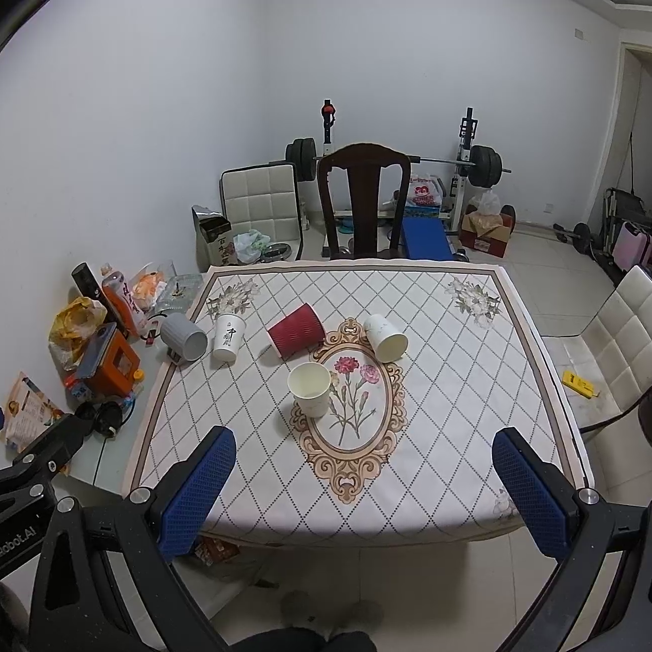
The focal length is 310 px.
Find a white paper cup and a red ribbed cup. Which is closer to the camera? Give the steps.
White paper cup: at (308, 381), depth ≈ 51.5 cm
Red ribbed cup: at (300, 329), depth ≈ 61.0 cm
Compare the depths: 51.5 < 61.0
Closer to the camera: white paper cup
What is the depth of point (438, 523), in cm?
42.0
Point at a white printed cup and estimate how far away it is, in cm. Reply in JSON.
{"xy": [230, 329], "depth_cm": 61.9}
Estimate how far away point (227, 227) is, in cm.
116.1
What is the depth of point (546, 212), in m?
2.433
